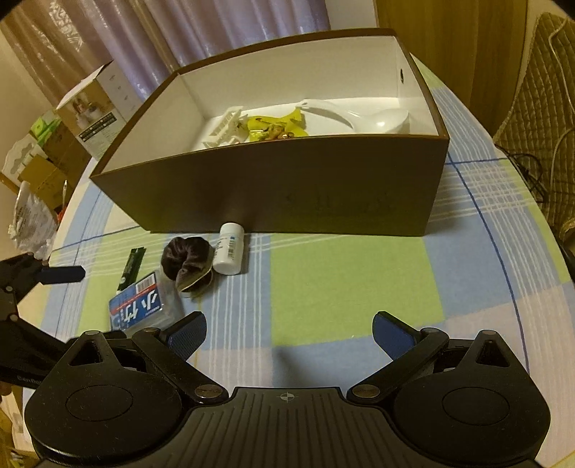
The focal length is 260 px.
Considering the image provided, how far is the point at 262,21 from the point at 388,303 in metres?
1.485

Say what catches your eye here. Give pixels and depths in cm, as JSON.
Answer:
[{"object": "yellow snack packet", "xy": [273, 126], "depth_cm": 33.3}, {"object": "white ladle", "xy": [369, 117], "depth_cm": 30.4}, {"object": "checked tablecloth", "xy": [352, 284], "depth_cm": 22.9}, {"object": "brown box", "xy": [323, 194], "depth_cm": 20.7}]

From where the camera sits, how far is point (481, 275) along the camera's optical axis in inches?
7.68

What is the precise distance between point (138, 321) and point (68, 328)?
7.72 inches

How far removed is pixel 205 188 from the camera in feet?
0.736

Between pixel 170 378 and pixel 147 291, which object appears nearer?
pixel 170 378

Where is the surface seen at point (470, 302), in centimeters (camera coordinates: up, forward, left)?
(-4.5, 18.8, -15.8)

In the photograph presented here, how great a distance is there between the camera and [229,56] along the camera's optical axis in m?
0.317

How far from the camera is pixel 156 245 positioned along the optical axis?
31.9 cm

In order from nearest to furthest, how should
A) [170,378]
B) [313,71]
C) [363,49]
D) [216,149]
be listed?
[170,378] < [216,149] < [363,49] < [313,71]

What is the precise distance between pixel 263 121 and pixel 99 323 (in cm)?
36.4

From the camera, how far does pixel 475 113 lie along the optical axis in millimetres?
637

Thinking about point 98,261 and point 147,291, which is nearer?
point 147,291

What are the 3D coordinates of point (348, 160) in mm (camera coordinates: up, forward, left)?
(59, 168, -41)

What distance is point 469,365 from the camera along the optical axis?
0.059m

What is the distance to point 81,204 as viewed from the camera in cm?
44.1

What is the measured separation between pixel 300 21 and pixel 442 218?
4.588ft

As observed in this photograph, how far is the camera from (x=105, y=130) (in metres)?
0.455
